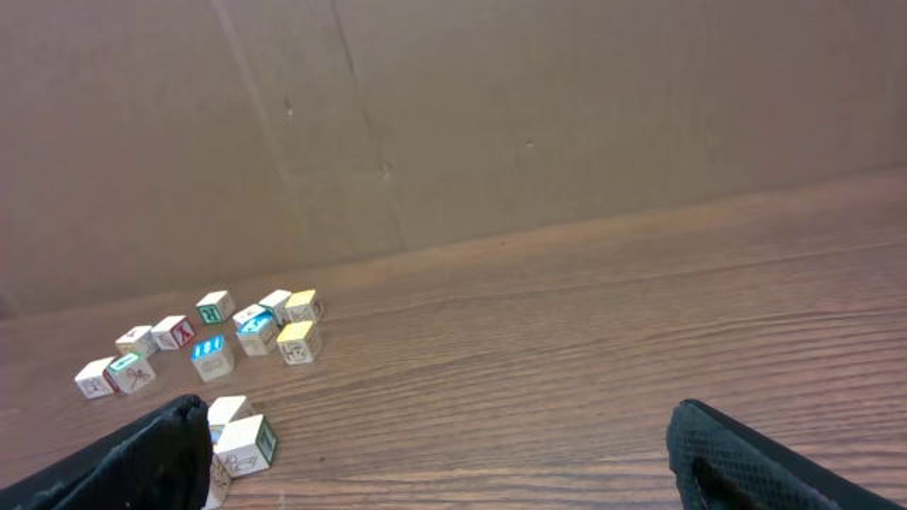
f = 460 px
Prompt: How far must the end effector travel sideways and vertically to aim directly at the white cube seen at 247,445? Roughly is fine.
Response: 15 centimetres to the left / 20 centimetres down

Prompt: By how much, and which way, is the teal-marked cube seen at 213,354 off to the side of the gripper? Roughly is fine.
Response: 24 centimetres to the left

Prompt: Determine whether the yellow-faced cube seen at 301,339 is within 90 centimetres of the end-effector fingertips. Return a boolean.
Response: true

Prompt: Distance the end effector must still advance to draw level with the teal-marked cube seen at 213,354? Roughly is fine.
Response: 31 centimetres

Prompt: Along the tool's pointing axis, how far past the tip is the white cube seen at 247,445? Roughly is fine.
Response: 17 centimetres

